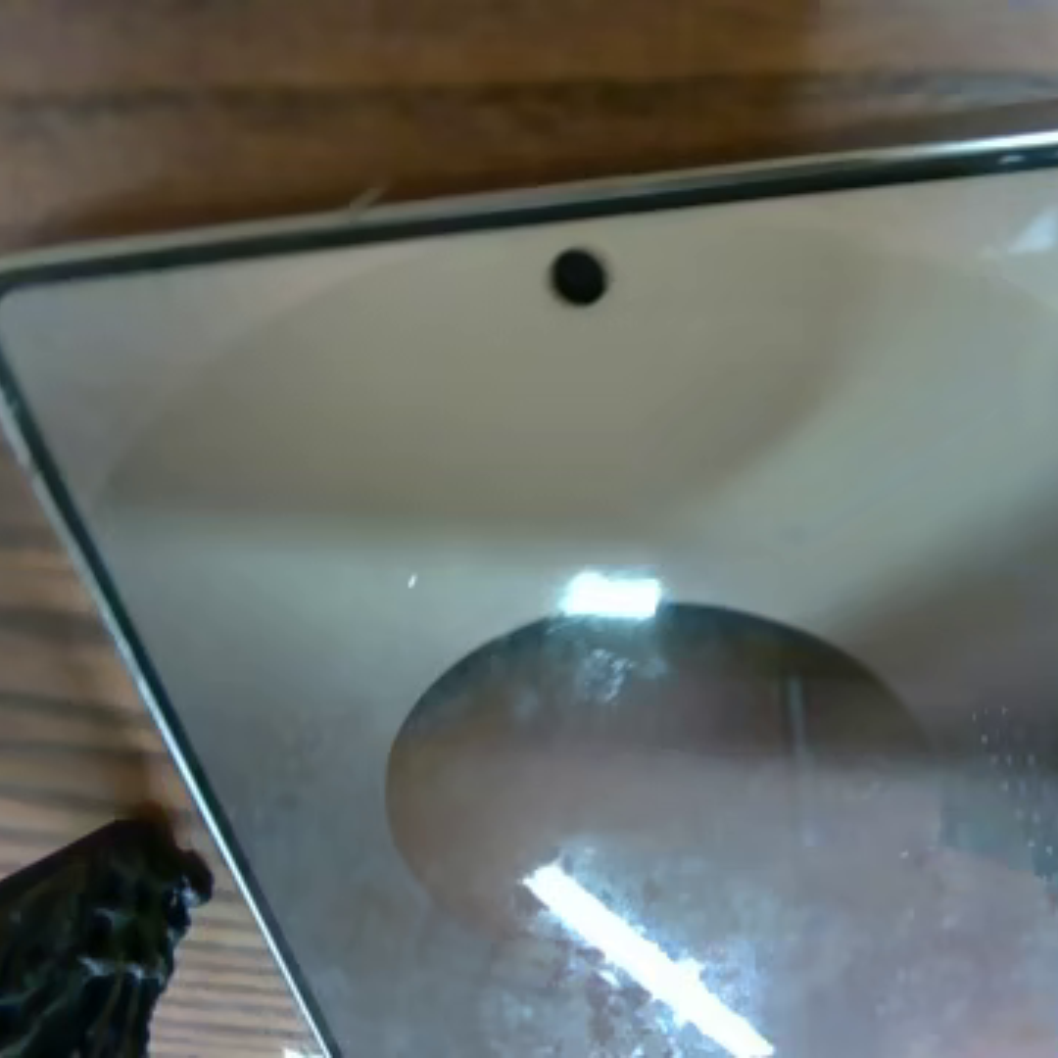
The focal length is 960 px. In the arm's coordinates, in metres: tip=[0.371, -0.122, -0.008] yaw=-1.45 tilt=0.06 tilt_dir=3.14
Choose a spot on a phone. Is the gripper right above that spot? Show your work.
Phone: at (627, 504)
Going straight down, the gripper lands at: (624, 868)
Gap right in the image ≈ 0.000 m
Gap up in the image ≈ 0.043 m
Image right, in the arm's axes = (cos(yaw), sin(yaw)) = (cos(-1.45), sin(-1.45)) = (0.121, -0.993)
Image up, in the arm's axes = (-sin(yaw), cos(yaw)) = (0.993, 0.121)
Move = gap right × image right + gap up × image up = 0.000 × (0.121, -0.993) + 0.043 × (0.993, 0.121) = (0.043, 0.005) m
New position = tip + move = (0.371, -0.122) + (0.043, 0.005) = (0.414, -0.117) m
Distance to move = √(0.043² + 0.005²) = 0.043 m
Lined up (within 0.02 m)? 0.043 ≥ 0.02, so no
